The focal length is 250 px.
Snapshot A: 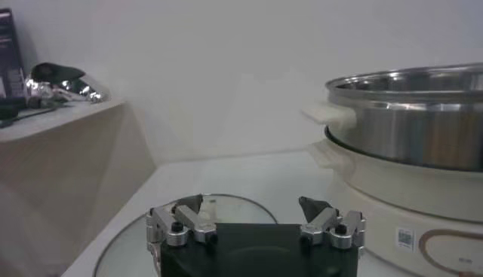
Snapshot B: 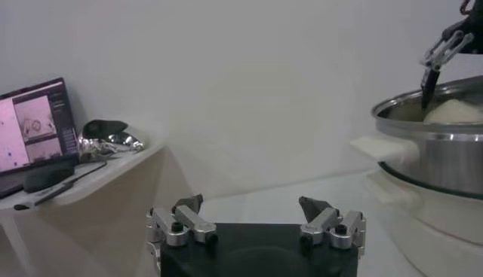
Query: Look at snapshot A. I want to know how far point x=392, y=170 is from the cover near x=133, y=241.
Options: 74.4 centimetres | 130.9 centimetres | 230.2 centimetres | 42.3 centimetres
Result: 42.3 centimetres
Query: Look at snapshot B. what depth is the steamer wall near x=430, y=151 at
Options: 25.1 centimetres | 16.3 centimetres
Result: 25.1 centimetres
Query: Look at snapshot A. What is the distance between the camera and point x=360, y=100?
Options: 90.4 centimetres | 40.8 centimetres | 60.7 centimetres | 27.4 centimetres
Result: 27.4 centimetres
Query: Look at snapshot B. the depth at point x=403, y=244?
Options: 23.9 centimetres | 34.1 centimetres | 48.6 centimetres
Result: 34.1 centimetres
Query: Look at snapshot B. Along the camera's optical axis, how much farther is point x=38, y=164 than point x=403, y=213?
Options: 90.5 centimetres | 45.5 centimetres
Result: 45.5 centimetres
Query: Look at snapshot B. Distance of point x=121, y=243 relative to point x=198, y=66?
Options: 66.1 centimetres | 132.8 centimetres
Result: 66.1 centimetres
